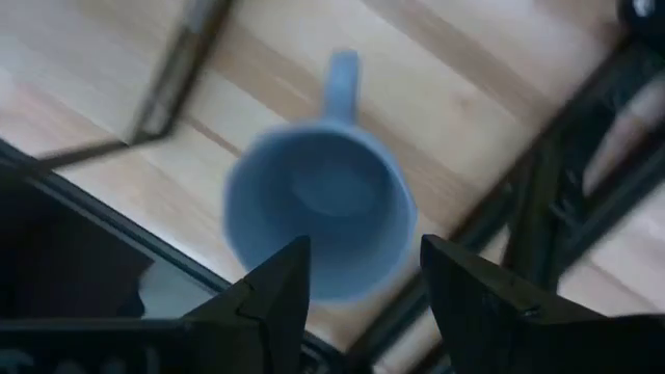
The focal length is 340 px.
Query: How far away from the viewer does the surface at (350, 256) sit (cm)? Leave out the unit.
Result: 18.0
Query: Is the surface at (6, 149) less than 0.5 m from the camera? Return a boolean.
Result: true
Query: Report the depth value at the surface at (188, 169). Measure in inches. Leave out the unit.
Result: 10.2
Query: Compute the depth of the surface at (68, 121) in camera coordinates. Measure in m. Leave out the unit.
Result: 0.255
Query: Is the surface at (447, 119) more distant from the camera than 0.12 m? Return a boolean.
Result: true
